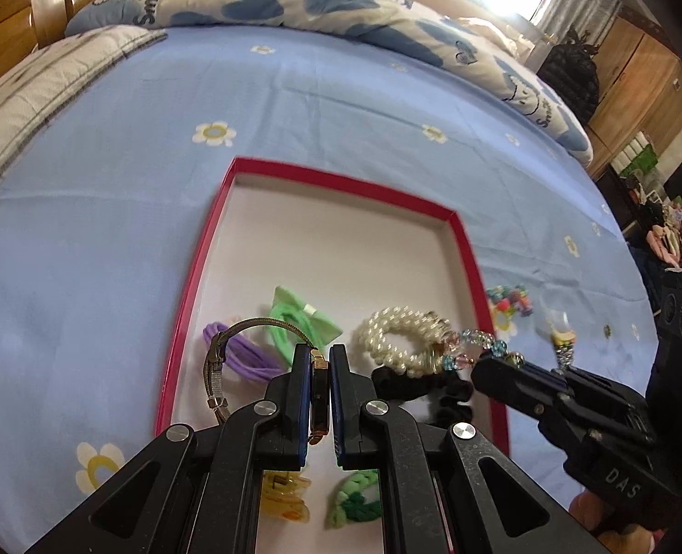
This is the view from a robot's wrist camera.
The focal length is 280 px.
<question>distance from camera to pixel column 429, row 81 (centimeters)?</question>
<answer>The depth is 55.0 centimeters.</answer>
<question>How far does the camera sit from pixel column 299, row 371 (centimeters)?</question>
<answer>Approximately 9.7 centimeters.</answer>
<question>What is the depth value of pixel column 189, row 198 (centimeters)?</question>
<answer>20.0 centimeters or so.</answer>
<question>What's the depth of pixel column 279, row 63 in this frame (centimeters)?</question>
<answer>I'd estimate 37.6 centimeters.</answer>
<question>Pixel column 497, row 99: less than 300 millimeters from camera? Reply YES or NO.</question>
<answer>NO.</answer>
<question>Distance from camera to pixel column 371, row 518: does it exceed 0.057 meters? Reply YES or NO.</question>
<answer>YES.</answer>
